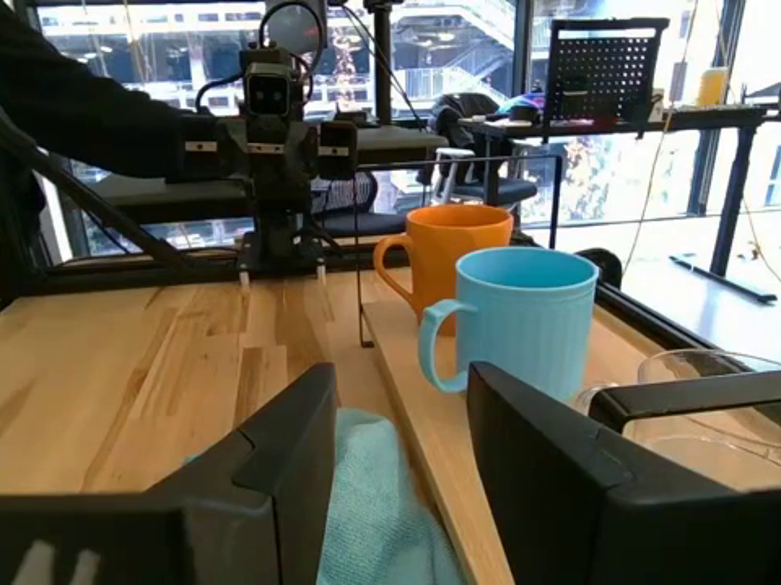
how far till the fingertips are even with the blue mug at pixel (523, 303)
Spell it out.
eighteen centimetres
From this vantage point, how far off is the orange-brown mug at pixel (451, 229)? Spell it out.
forty-three centimetres
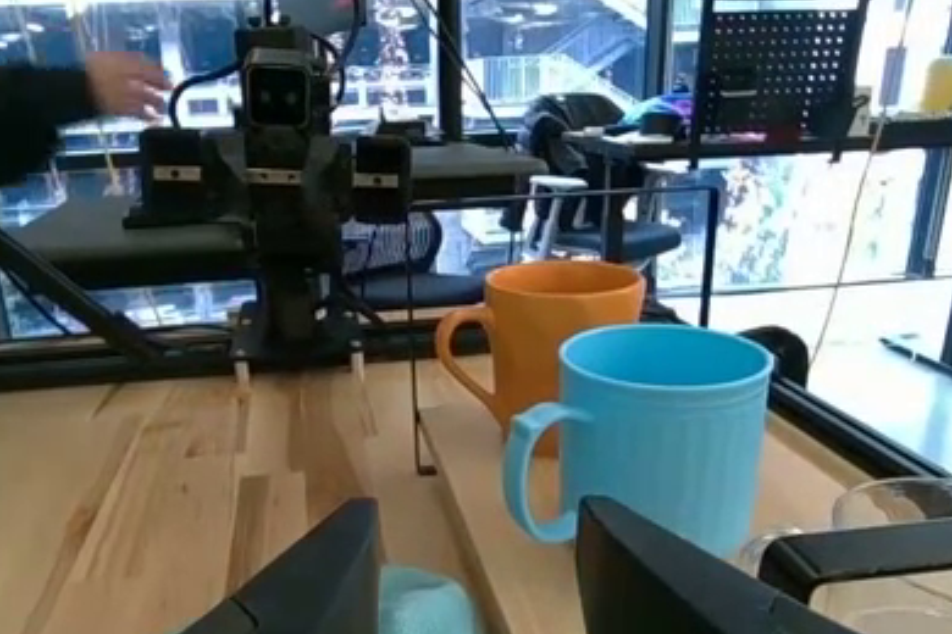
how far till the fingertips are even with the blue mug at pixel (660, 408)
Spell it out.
eighteen centimetres
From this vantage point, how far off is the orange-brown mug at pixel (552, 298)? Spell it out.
forty-three centimetres
